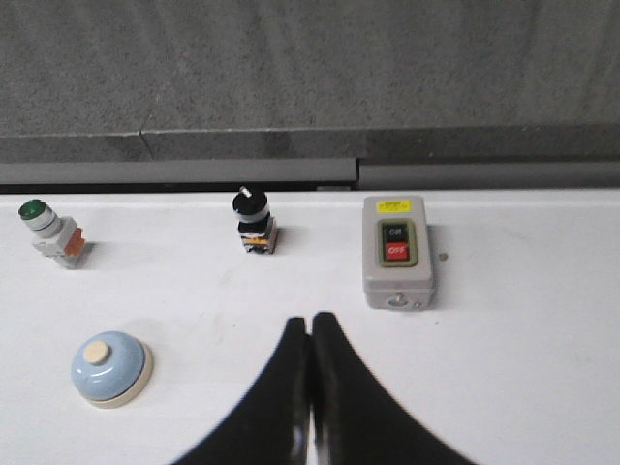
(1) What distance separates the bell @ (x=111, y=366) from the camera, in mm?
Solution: 382 mm
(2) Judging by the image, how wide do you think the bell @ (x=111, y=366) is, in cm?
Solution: 6.3 cm
